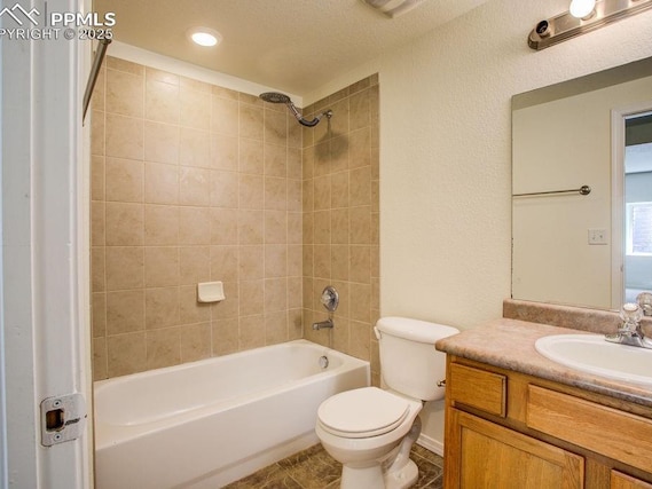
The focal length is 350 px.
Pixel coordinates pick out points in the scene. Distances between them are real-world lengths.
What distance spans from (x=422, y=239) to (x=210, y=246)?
4.58 ft

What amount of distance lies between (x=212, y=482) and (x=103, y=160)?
5.93 feet

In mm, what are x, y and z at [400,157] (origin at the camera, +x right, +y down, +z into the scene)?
(446, -518, 2060)

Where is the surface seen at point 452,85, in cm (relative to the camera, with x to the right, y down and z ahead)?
(66, -83, 180)

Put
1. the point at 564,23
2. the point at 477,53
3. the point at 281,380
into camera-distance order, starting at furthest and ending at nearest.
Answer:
1. the point at 281,380
2. the point at 477,53
3. the point at 564,23

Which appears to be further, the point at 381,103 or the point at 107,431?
the point at 381,103

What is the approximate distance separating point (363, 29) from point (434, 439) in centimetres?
230

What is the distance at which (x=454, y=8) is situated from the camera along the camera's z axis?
1.69m

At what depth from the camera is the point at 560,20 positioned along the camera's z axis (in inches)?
54.4

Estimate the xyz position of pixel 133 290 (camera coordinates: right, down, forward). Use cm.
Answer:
(-115, 27, 213)

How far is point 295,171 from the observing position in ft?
9.15

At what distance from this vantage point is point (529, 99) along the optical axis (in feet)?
4.98

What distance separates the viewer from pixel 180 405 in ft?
7.27

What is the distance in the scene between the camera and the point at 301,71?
93.7 inches

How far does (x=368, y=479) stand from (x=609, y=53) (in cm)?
200

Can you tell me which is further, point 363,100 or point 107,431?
point 363,100

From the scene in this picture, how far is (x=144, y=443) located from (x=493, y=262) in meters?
1.75

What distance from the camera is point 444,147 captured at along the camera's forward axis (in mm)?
1834

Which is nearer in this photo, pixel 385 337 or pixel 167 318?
pixel 385 337

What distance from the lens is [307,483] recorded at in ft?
5.73

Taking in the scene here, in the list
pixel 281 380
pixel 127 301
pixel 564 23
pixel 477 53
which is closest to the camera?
pixel 564 23

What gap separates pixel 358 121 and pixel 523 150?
1.11 meters

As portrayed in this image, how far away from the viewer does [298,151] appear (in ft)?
9.20
